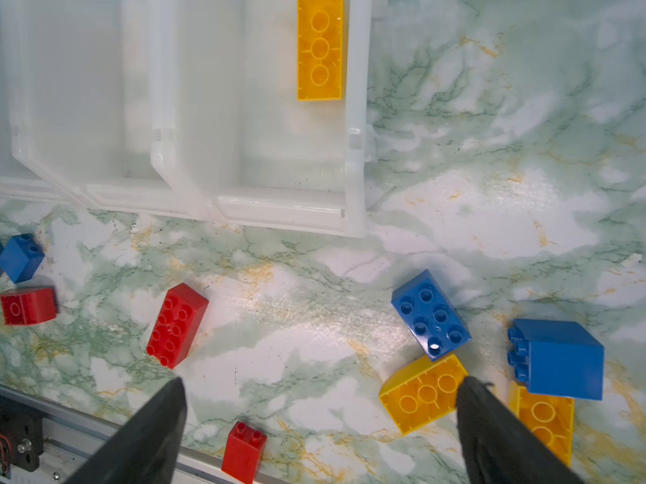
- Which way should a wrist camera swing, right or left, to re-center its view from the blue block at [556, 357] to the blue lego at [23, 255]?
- left
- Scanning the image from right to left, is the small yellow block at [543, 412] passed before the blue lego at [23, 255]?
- yes
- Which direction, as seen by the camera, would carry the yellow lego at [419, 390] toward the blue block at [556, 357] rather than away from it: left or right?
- right
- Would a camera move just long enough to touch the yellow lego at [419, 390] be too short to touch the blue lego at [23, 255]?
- yes
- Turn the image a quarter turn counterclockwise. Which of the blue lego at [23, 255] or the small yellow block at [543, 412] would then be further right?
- the small yellow block
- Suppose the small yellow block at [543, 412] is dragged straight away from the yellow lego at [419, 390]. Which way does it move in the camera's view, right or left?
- right
